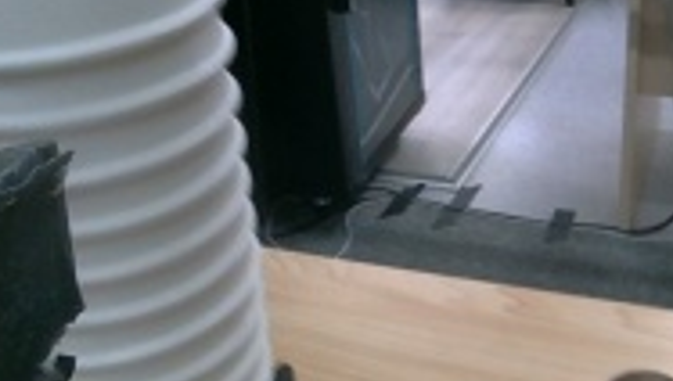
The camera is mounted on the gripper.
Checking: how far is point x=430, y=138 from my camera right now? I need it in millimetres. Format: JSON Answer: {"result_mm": 2249}
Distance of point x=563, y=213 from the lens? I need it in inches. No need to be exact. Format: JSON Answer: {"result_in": 72}
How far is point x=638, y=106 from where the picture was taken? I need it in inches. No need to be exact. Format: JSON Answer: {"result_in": 64}
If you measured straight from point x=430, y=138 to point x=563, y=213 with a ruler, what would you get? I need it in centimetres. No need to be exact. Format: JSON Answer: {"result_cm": 54}
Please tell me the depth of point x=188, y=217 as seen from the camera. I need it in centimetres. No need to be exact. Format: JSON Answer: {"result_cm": 22}
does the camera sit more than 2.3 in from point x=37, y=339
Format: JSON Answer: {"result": true}
